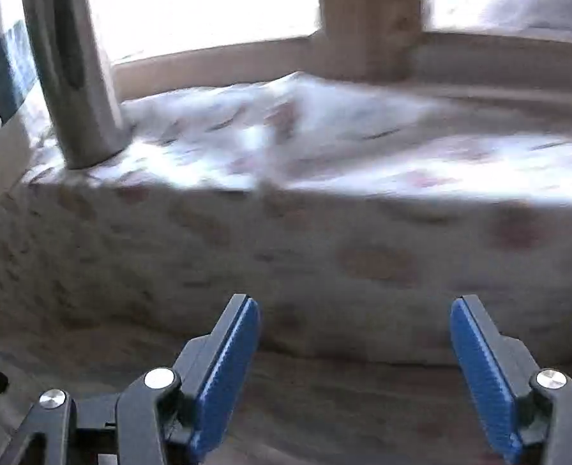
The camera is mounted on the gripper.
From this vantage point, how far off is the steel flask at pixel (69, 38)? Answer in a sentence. From the viewpoint of this photo, the steel flask at pixel (69, 38) is 255 millimetres away.
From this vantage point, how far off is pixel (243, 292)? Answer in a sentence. From the viewpoint of this photo, pixel (243, 292) is 281 millimetres away.
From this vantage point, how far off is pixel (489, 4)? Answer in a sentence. From the viewpoint of this photo, pixel (489, 4) is 369 millimetres away.
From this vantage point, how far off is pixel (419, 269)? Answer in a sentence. From the viewpoint of this photo, pixel (419, 269) is 216 millimetres away.
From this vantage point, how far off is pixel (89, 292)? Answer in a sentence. From the viewpoint of this photo, pixel (89, 292) is 373 millimetres away.
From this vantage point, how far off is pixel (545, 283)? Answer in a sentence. From the viewpoint of this photo, pixel (545, 283) is 192 millimetres away.
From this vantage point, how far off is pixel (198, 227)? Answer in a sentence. The z-distance from the camera to pixel (198, 227) is 261 millimetres.
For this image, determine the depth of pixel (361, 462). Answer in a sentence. From where the picture was taken, pixel (361, 462) is about 236 millimetres away.
